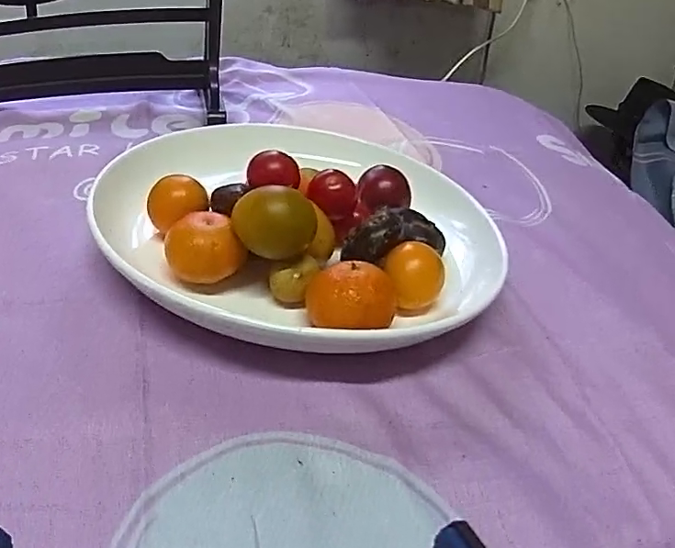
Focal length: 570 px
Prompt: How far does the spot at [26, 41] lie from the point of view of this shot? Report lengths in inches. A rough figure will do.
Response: Depth: 38 in.

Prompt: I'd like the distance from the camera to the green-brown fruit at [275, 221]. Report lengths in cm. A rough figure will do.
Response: About 27 cm from the camera.

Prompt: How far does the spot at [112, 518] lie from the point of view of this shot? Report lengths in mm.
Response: It's about 185 mm away.

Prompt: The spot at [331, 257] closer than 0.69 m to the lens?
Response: yes

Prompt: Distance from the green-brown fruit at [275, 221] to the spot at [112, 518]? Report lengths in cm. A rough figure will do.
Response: I get 16 cm.

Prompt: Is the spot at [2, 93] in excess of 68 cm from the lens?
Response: no

